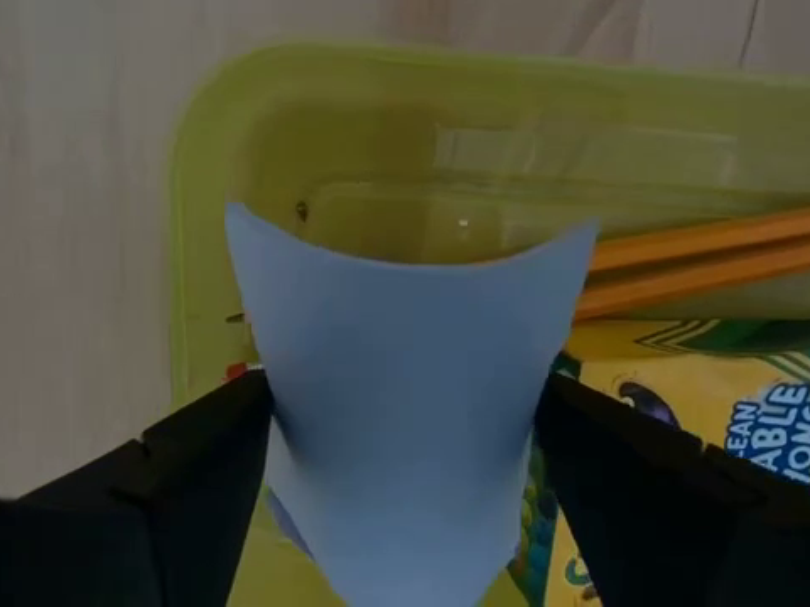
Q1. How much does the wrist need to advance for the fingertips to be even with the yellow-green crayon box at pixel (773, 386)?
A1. Something like 2.2 cm.

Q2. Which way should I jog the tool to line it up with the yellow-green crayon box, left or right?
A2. Should be right.

